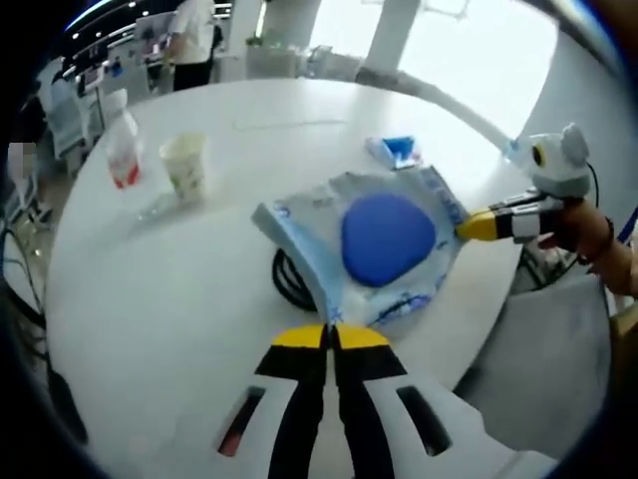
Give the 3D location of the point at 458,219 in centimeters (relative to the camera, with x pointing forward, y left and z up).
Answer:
(20.2, -14.5, 1.7)

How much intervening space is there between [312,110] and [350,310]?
592 mm

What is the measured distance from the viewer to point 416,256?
174mm

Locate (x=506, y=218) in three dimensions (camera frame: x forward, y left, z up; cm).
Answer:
(15.4, -17.9, 1.6)

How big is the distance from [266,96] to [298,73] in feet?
7.104

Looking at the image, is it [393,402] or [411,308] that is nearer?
[393,402]

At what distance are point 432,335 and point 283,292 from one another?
0.571 ft

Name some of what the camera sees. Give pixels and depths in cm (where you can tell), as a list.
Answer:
- white table (179,299): 16.9 cm
- paper cup (185,165): 19.6 cm
- black cable (289,284)
- bottle (123,150)
- small blue pack (396,150): 42.9 cm

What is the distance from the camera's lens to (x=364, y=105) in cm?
71.8

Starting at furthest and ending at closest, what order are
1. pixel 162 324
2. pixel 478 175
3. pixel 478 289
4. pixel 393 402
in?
pixel 478 175 → pixel 478 289 → pixel 162 324 → pixel 393 402

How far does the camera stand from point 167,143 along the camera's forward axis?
19.8 cm

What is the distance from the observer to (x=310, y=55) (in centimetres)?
219.1

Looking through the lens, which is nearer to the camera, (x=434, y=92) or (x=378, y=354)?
(x=378, y=354)

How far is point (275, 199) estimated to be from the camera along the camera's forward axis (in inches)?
11.20

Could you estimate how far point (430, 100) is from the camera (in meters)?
1.889

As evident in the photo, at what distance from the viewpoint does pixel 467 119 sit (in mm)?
1634

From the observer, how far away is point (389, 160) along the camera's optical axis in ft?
1.316

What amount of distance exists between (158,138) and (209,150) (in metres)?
0.187
